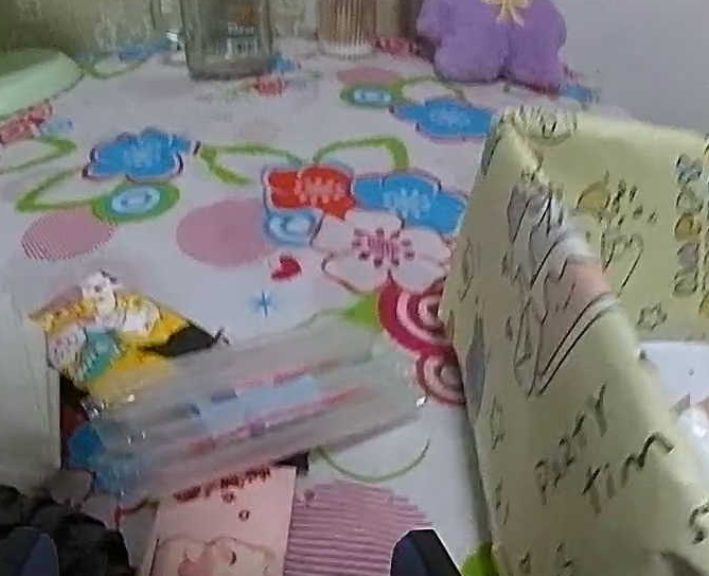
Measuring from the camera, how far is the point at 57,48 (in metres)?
0.620

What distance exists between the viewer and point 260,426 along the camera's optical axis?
189 millimetres

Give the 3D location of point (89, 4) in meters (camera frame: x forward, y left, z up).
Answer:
(0.601, 0.260, 0.307)

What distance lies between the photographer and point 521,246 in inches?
6.45

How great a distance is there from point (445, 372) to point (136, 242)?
0.168 metres

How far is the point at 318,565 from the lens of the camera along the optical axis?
180 millimetres

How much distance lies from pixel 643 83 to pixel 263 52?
18.74 inches

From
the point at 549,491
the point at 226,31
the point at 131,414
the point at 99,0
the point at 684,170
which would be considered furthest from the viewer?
the point at 99,0

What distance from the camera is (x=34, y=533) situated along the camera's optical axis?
3.78 inches

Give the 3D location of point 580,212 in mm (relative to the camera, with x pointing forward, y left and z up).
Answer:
(217, -79, 27)

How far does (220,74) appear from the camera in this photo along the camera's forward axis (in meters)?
0.527

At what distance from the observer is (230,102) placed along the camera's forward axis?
1.591ft

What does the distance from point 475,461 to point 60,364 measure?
5.81 inches

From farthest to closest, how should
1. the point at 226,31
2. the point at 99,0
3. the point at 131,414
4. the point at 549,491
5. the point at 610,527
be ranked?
the point at 99,0, the point at 226,31, the point at 131,414, the point at 549,491, the point at 610,527

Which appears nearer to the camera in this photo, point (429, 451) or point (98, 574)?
point (98, 574)

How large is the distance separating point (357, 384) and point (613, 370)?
0.359ft

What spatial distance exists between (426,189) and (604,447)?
0.907 ft

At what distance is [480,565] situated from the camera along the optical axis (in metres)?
0.183

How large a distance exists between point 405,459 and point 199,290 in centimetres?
12.4

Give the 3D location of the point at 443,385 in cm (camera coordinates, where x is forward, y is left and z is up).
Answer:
(24.6, -3.4, -3.6)

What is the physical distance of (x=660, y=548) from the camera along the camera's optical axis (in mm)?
89
